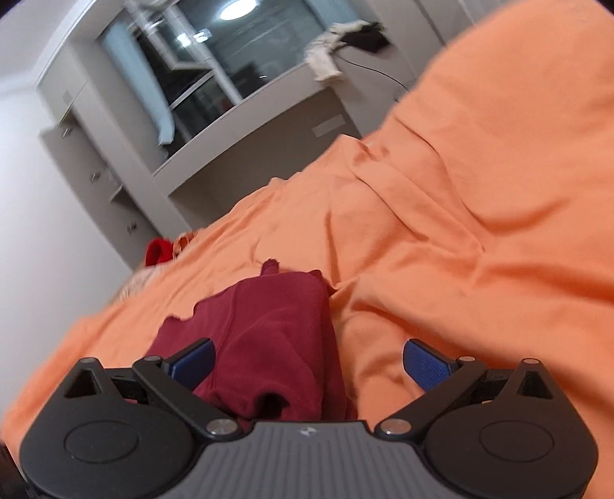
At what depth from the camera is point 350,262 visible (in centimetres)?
30.1

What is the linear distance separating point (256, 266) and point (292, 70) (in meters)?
1.488

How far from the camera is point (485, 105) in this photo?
269 mm

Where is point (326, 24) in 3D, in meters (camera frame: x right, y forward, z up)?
(0.129, 1.629, 1.586)

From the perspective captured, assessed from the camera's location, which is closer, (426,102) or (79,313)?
(426,102)

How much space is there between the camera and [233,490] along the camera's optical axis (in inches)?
1.55

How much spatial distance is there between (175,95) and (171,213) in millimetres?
1138

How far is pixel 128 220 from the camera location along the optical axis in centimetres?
212.4

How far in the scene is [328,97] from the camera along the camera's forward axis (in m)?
1.977

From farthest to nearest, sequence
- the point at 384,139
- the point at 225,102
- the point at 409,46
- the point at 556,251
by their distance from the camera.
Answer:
the point at 225,102
the point at 409,46
the point at 384,139
the point at 556,251

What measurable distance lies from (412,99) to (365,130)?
1278 millimetres

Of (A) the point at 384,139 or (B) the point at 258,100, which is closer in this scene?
(A) the point at 384,139

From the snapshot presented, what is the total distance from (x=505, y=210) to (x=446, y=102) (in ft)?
0.641

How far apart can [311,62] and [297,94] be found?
0.712 feet

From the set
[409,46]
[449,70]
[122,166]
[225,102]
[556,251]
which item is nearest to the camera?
[556,251]

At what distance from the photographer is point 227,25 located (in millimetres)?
1958

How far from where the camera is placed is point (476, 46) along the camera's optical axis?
10.82 inches

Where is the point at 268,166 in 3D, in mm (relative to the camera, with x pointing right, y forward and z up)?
(-304, 2292, 664)

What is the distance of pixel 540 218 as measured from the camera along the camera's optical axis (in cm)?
17.2

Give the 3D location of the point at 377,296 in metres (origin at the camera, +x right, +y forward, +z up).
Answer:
(0.054, 0.219, -0.035)

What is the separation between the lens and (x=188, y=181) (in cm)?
219.7

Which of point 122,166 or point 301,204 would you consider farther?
point 122,166

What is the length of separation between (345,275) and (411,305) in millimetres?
117
